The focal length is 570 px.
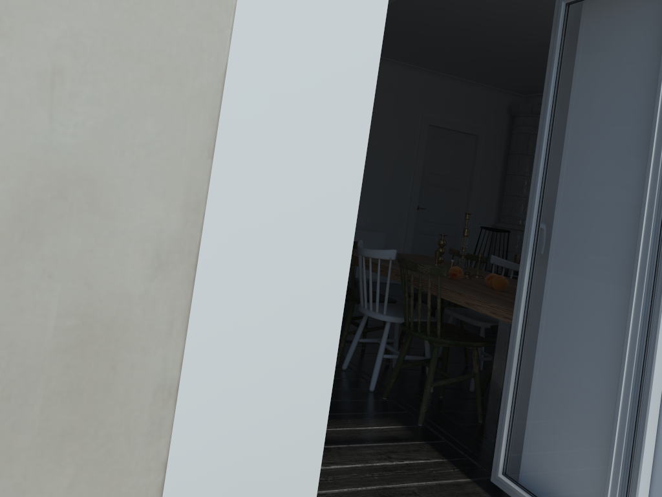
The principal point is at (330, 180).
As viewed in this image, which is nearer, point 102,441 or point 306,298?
point 102,441

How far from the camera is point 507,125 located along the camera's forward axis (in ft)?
29.3

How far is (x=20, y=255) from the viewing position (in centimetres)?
86

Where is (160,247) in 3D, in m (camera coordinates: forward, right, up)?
(0.94, -0.28, -0.11)

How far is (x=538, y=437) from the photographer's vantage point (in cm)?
1390

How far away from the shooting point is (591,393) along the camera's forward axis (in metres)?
14.5

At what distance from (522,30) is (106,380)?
19.3 ft

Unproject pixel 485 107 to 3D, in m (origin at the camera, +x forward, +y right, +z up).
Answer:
(8.74, 2.37, 1.12)

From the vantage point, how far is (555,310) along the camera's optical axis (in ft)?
48.8

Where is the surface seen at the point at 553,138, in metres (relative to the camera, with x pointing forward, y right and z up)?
(15.57, 6.07, 1.16)

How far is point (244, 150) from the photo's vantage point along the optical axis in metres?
1.08

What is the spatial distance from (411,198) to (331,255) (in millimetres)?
7155

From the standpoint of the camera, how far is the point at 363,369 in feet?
12.3

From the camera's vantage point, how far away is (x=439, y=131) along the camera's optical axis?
8481 millimetres

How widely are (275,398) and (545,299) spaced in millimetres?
15135

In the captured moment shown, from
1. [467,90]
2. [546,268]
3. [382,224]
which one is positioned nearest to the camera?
[382,224]

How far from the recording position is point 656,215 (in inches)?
72.2

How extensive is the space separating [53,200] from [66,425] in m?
0.35

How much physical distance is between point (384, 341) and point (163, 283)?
8.68 ft

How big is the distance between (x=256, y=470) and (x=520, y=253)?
7766 mm

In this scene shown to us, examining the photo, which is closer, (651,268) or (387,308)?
(651,268)

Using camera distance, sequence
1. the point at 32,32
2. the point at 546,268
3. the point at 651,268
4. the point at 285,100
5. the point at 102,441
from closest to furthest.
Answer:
the point at 32,32 → the point at 102,441 → the point at 285,100 → the point at 651,268 → the point at 546,268

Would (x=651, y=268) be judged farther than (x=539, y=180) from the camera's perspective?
No
